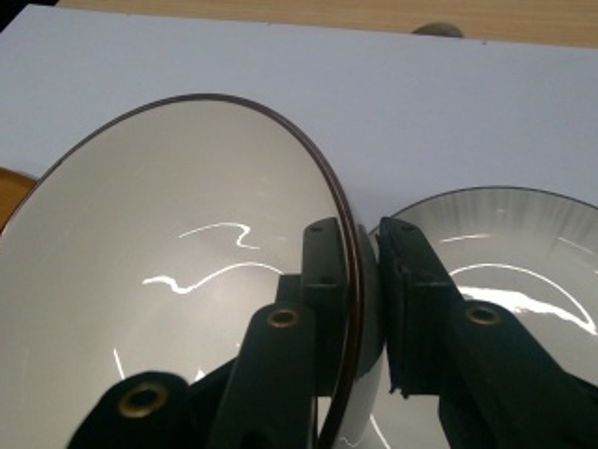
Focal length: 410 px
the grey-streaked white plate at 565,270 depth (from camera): 8 inches
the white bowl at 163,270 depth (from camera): 7 inches
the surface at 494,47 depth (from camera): 12 inches
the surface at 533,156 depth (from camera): 10 inches
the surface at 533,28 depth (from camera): 12 inches
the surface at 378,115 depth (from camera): 12 inches
